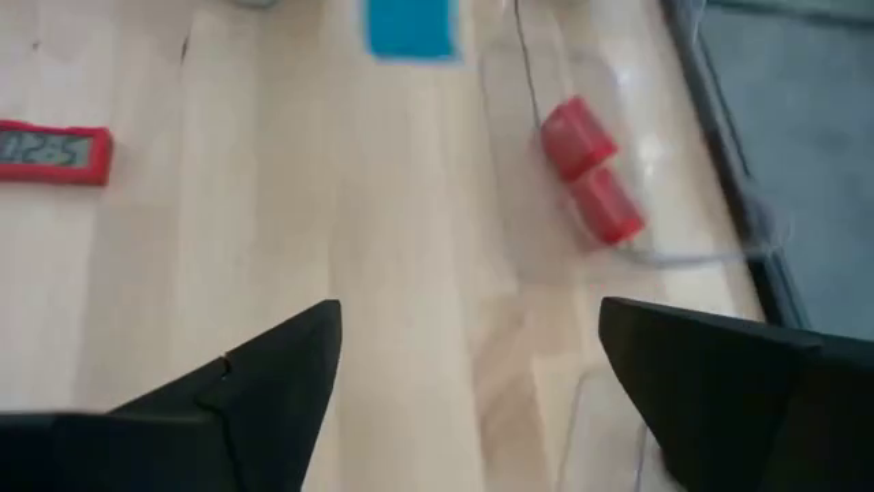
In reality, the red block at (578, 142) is 4.9 cm wide.
